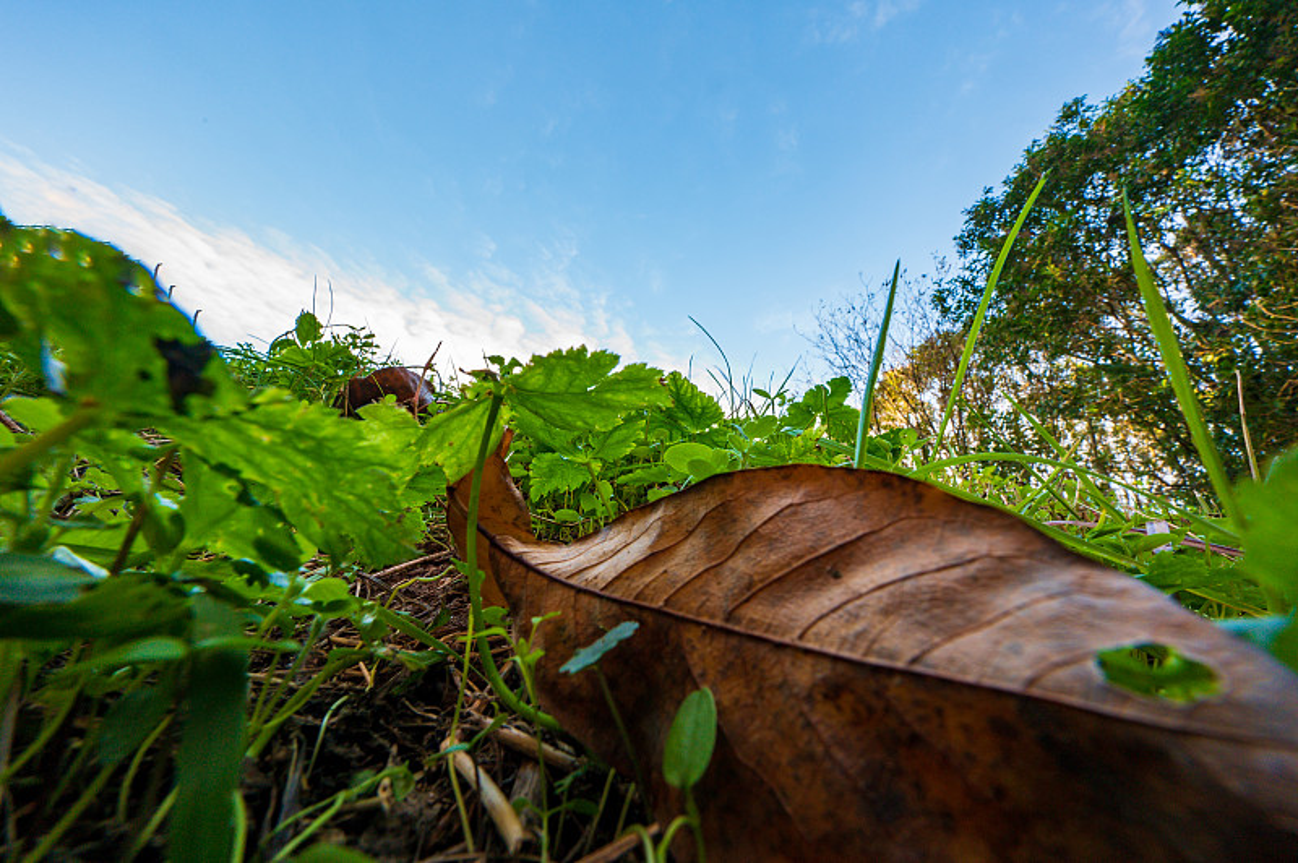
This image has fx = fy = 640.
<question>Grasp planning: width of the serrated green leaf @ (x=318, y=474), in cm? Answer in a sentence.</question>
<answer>Measured across, the serrated green leaf @ (x=318, y=474) comes to 2.4 centimeters.</answer>
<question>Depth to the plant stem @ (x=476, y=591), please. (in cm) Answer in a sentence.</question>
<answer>The range from the camera to the plant stem @ (x=476, y=591) is 11.3 centimeters.</answer>
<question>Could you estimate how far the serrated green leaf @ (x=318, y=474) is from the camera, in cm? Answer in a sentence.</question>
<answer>Looking through the camera, the serrated green leaf @ (x=318, y=474) is about 9.5 centimeters away.</answer>
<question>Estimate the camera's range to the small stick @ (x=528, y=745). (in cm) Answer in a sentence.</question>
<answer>The small stick @ (x=528, y=745) lies at roughly 10.4 centimeters from the camera.</answer>
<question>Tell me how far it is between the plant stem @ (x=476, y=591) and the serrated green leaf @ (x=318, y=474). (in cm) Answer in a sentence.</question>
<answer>The straight-line distance between the plant stem @ (x=476, y=591) and the serrated green leaf @ (x=318, y=474) is 3.4 centimeters.</answer>
